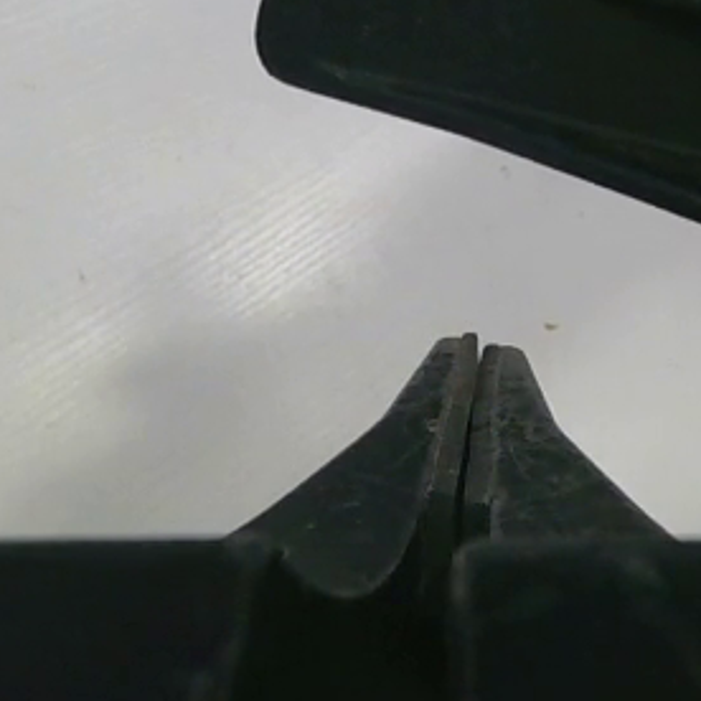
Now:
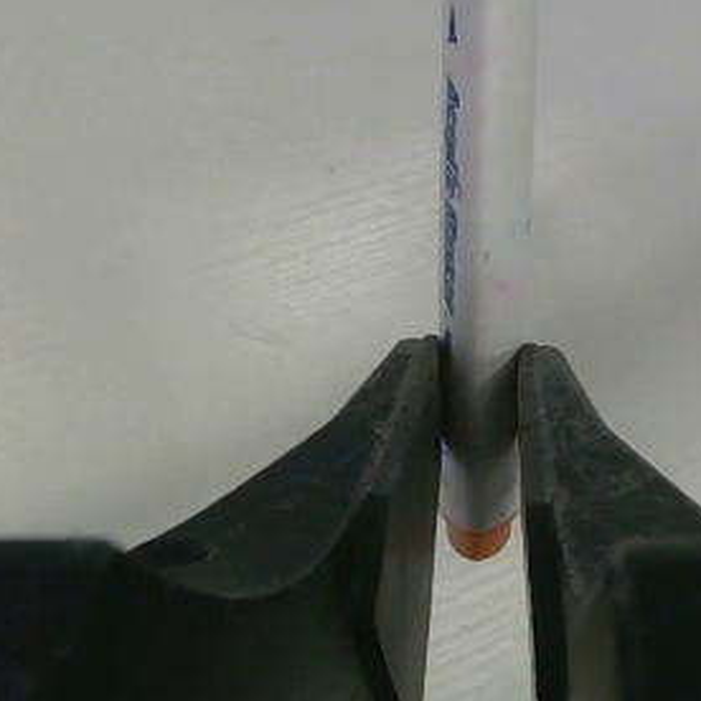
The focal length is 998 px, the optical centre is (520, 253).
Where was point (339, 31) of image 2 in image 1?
out of view
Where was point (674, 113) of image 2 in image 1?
[241, 266]
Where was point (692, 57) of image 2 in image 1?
[248, 199]
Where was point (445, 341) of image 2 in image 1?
moved
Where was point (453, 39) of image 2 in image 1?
moved
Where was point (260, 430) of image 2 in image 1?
out of view
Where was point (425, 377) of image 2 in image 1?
on the gripper
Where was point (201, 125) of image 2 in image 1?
out of view
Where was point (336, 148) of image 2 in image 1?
out of view
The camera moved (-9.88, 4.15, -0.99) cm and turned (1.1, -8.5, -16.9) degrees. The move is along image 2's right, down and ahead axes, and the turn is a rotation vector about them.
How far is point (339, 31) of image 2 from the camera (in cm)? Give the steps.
Same point in image 1: out of view, so can't triangulate
Depth by eye ~ 31.4 cm
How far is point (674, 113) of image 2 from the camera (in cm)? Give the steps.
Same point in image 1: (241, 266)
Lens distortion: small
Corrected for the turn = (241, 266) rotated by (-1.1, 8.5, 16.9) degrees = (399, 226)
Disparity in x = 399 - 674 = -275 px
Pixels from centre = 399 - 520 = -121 px
Depth = (focal length * move right - pixels from centre * move ahead) / disparity = (998 * (-9.88) - (-121) * (-0.99)) / (-275) = (-9860.24 - 119.79) / (-275) = -9980.03 / (-275) = 36.3 cm
